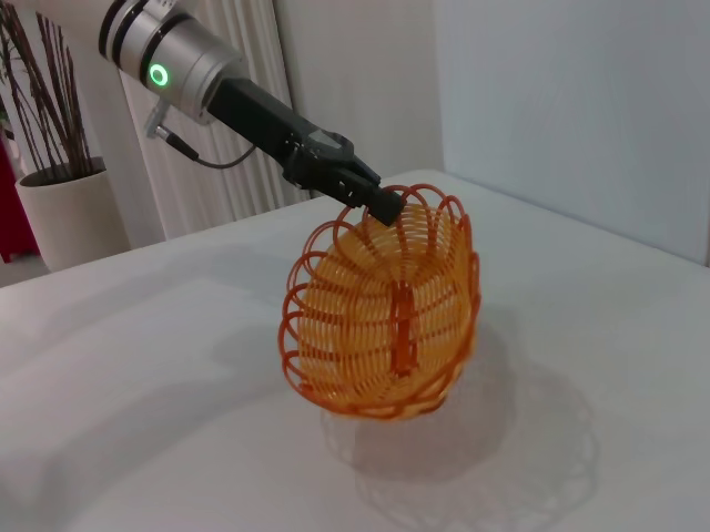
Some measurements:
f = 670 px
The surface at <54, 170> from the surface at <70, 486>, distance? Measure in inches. That's roughly 81.7 in.
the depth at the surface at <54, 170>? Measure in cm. Roughly 225.4 cm from the viewpoint.
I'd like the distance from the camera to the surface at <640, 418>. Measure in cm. The surface at <640, 418> sits about 39.1 cm away.
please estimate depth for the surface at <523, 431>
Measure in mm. The camera is 396 mm from the surface at <523, 431>.
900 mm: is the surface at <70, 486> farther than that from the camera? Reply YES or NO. NO
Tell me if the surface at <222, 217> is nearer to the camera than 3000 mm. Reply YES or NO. YES
